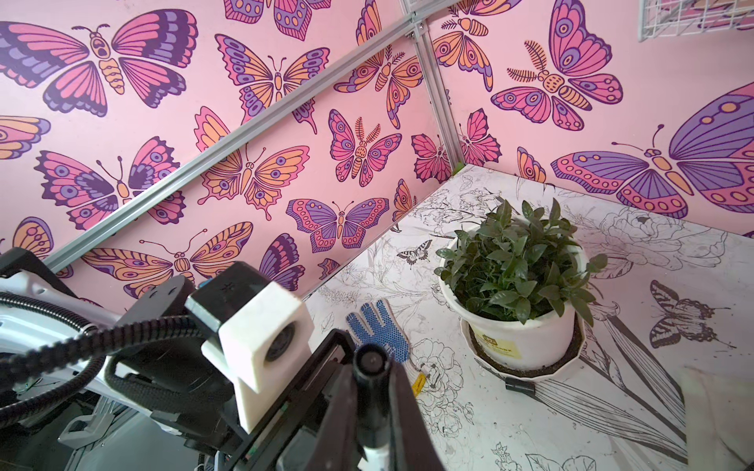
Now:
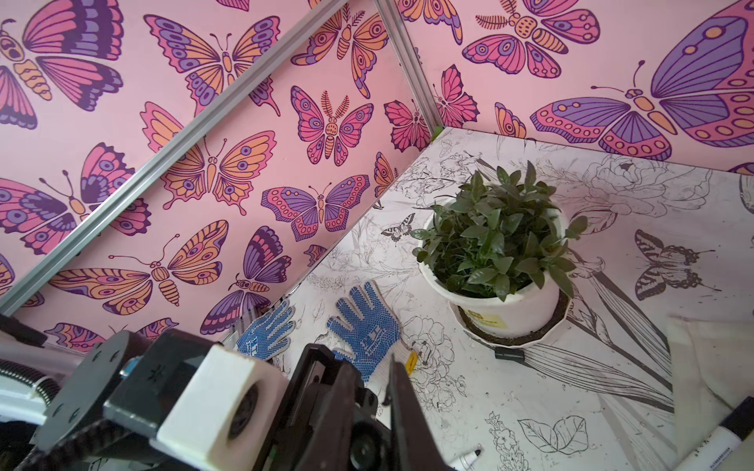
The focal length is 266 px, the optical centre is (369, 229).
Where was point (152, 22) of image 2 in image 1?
[221, 41]
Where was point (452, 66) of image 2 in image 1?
[480, 110]
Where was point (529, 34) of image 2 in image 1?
[556, 89]
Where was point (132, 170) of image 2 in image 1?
[177, 164]
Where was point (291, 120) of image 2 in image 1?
[326, 139]
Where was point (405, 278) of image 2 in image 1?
[418, 300]
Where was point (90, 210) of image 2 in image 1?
[133, 195]
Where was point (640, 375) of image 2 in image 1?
[653, 422]
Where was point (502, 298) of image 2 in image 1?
[522, 321]
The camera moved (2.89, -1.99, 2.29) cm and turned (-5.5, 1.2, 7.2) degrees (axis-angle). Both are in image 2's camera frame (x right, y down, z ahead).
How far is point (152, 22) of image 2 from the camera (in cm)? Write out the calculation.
Same point in image 1: (221, 41)
Lens distortion: small, but non-square pixels can throw off triangulation
Depth by eye ≈ 46.0 cm
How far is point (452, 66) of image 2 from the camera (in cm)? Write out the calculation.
Same point in image 1: (480, 110)
Lens distortion: small, but non-square pixels can throw off triangulation
Depth by eye ≈ 60.7 cm
